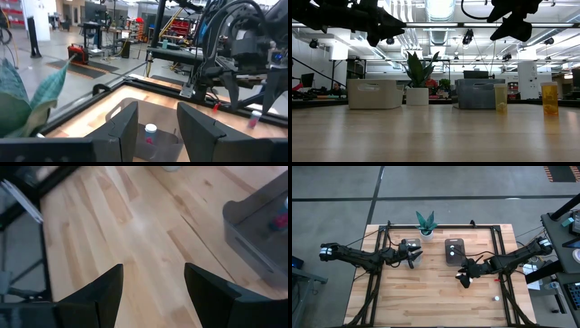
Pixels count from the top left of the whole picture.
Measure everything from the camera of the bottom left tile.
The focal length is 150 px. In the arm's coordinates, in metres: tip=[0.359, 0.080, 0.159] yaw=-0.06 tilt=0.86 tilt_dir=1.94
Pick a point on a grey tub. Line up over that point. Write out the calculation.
Grey tub: at (263, 224)
Going straight down, the gripper lands at: (190, 291)
Gap right in the picture ~ 0.127 m
Gap up in the picture ~ 0.102 m
Picture right, in the arm's axes = (cos(yaw), sin(yaw)) = (cos(-0.06), sin(-0.06)) = (0.998, -0.060)
Picture up, in the arm's axes = (-sin(yaw), cos(yaw)) = (0.060, 0.998)
Move = gap right * picture right + gap up * picture up = 0.127 * (0.998, -0.060) + 0.102 * (0.060, 0.998) = (0.133, 0.094) m
Goal = tip + move = (0.359, 0.080) + (0.133, 0.094) = (0.492, 0.174) m
Distance to move = sqrt(0.133**2 + 0.094**2) = 0.163 m
Lined up already (within 0.02 m)? 0.163 >= 0.02, so no
